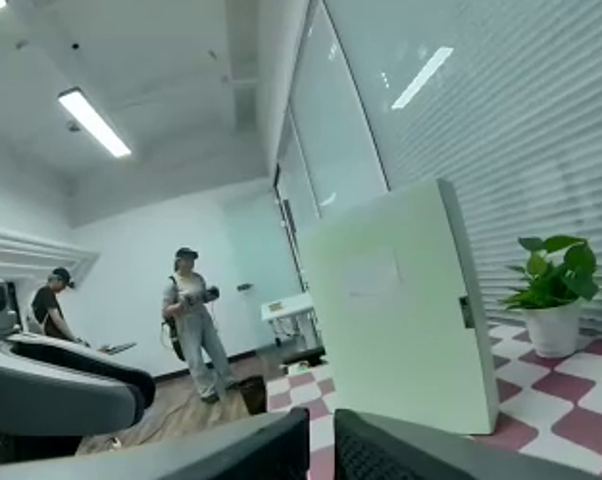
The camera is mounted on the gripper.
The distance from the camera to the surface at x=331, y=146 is 1.66m.
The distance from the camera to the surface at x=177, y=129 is 4.04m.
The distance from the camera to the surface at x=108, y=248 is 3.91m.
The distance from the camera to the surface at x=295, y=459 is 0.08m.
